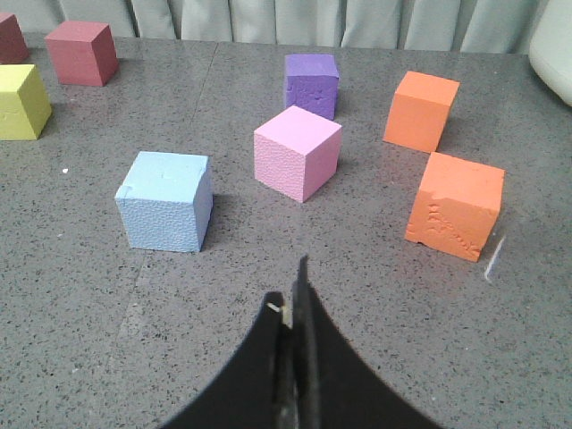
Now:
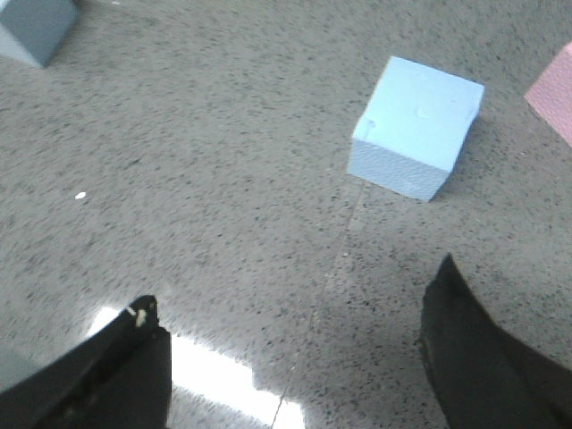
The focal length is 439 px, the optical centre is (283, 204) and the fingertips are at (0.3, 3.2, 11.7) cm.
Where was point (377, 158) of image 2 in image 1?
[141, 213]
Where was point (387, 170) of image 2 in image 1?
[154, 224]
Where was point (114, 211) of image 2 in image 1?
out of view
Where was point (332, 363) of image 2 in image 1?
[131, 393]
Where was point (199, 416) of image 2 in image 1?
out of view
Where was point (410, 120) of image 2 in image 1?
[158, 181]
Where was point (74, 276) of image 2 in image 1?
out of view
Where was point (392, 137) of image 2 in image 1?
[146, 192]
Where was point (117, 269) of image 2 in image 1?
out of view
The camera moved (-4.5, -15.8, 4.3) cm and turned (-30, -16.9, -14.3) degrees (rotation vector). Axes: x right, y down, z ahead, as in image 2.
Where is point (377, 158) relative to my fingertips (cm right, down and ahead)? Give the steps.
Same point in image 1: (141, 213)
Lens distortion: small
With the camera's turn undone = (141, 213) rotated by (30, 16.9, 14.3) degrees = (300, -55)
Parallax in y = -55 - 158 = -213 px
Pixels from centre = -55 - 204 = -259 px
Depth = (focal length * move down - pixels from centre * move ahead) / parallax = (439 * (-15.8) - (-259) * 4.3) / (-213) = (-6936.2 - (-1113.7)) / (-213) = -5822.5 / (-213) = 27.3 cm
Right of the camera = (x - centre x) * depth / focal length = (377 - 283) * 27.3 / 439 = 5.8 cm
Down from the camera = (y - centre y) * depth / focal length = (158 - 204) * 27.3 / 439 = -2.9 cm
From the fingertips = (right, down, depth) - fingertips = (5.8, -2.9, 27.3) - (0.3, 3.2, 11.7) = (5.5, -6.1, 15.6) cm
Would closing now pinch that exact spot? no
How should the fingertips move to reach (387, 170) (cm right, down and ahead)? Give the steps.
Same point in image 1: (154, 224)
Lens distortion: small
With the camera's turn undone = (154, 224) rotated by (30, 16.9, 14.3) degrees = (311, -39)
Parallax in y = -39 - 170 = -209 px
Pixels from centre = -39 - 204 = -243 px
Depth = (focal length * move down - pixels from centre * move ahead) / parallax = (439 * (-15.8) - (-243) * 4.3) / (-209) = (-6936.2 - (-1044.9)) / (-209) = -5891.3 / (-209) = 28.2 cm
Right of the camera = (x - centre x) * depth / focal length = (387 - 283) * 28.2 / 439 = 6.7 cm
Down from the camera = (y - centre y) * depth / focal length = (170 - 204) * 28.2 / 439 = -2.2 cm
From the fingertips = (right, down, depth) - fingertips = (6.7, -2.2, 28.2) - (0.3, 3.2, 11.7) = (6.4, -5.4, 16.5) cm
Would closing now pinch that exact spot? no
